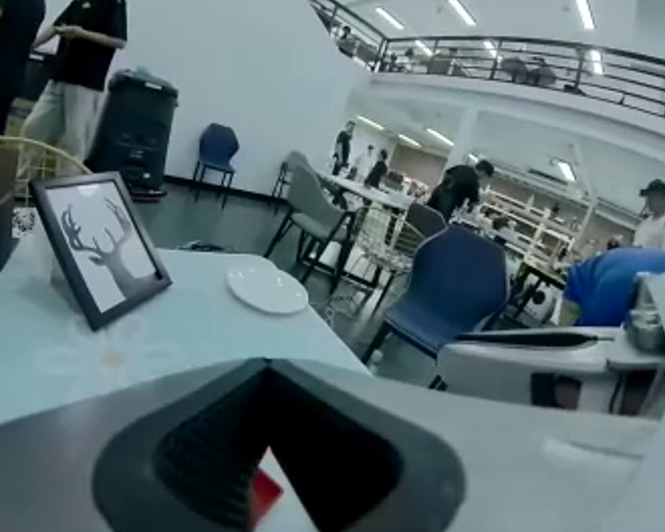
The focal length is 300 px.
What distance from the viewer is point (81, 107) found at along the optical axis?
1219mm

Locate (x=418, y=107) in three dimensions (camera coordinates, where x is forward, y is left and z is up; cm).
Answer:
(446.6, -145.5, 244.7)

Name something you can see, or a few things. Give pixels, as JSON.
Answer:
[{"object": "tray", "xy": [264, 492]}]

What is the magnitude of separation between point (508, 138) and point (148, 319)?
5.01 meters

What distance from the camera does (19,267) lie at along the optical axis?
11.17 inches

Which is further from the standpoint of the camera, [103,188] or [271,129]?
[271,129]

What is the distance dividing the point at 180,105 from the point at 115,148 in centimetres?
95.7

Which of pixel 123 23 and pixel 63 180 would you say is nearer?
pixel 63 180

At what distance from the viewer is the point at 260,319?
459 millimetres

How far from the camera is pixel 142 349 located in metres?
0.31

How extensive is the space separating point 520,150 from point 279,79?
3.58 meters

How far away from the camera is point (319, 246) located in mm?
1879

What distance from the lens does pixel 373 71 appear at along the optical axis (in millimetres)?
4703

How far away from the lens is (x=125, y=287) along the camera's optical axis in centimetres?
34.0

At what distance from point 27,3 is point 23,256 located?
1371 millimetres

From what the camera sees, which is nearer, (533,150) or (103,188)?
(103,188)

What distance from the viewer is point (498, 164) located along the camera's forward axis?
4.39 m

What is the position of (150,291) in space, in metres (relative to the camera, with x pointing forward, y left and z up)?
(0.376, 0.249, -0.043)
